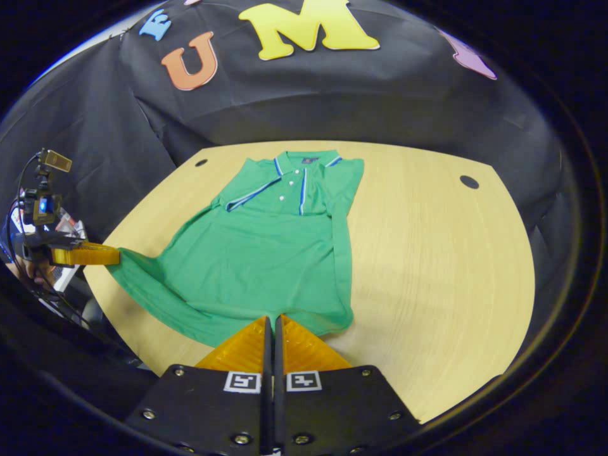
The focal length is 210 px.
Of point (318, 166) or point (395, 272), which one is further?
point (318, 166)

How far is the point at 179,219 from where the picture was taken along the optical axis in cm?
39.8

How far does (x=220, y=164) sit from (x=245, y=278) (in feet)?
1.552

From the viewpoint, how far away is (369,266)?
25.0 centimetres

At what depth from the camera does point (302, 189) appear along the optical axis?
382mm

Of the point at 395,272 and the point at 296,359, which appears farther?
the point at 395,272

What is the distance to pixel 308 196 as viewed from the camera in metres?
0.362

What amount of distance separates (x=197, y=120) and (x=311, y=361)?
885 mm

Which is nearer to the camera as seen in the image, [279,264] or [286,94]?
[279,264]

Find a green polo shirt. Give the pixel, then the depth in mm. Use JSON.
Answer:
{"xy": [270, 253], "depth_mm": 291}

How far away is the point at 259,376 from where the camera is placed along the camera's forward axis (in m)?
0.058

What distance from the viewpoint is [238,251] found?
303mm

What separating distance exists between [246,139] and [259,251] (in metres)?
0.561

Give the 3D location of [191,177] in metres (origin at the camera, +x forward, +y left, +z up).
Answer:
(0.550, 0.350, 0.187)

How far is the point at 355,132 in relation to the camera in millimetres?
498

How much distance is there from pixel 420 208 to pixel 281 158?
0.352 m

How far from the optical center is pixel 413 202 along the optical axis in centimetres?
31.8

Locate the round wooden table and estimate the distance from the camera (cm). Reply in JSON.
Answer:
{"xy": [435, 253], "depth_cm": 24.2}

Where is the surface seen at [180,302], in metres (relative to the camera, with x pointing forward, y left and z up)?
(0.219, 0.165, -0.116)
